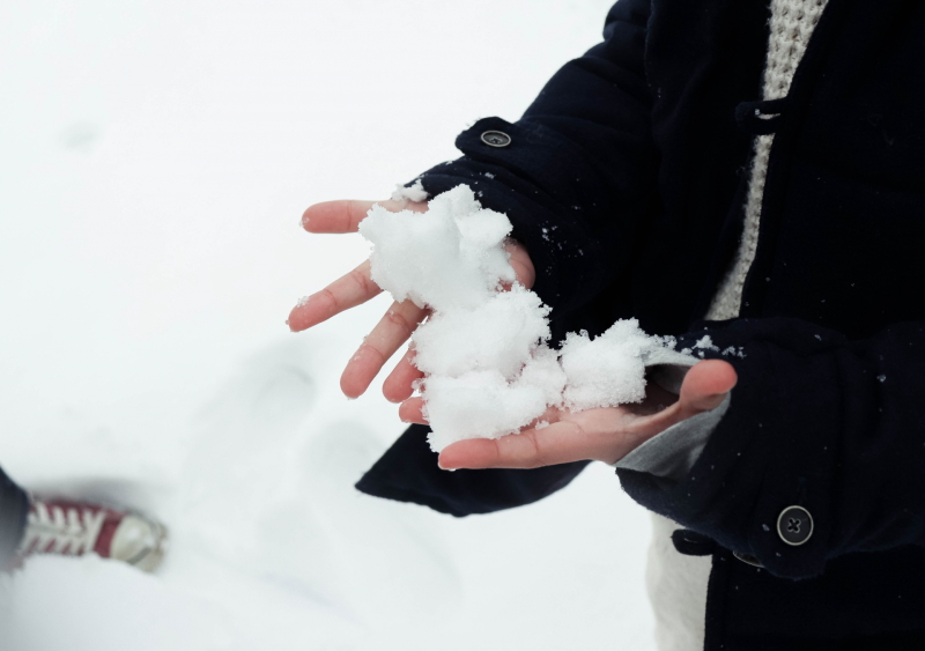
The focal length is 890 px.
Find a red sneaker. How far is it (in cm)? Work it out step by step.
Pixel: (93, 533)
Endpoints: (27, 523), (165, 544)
Span in pixels = √((165 - 27)² + (544 - 523)²) = 140 px
True span ≈ 17.0 cm
Distance from the camera = focal length × true span / span in pixels = 890 × 17.0 / 140 = 108.1 cm
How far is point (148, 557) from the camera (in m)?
1.067
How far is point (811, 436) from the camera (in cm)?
51.8
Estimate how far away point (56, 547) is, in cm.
107.5
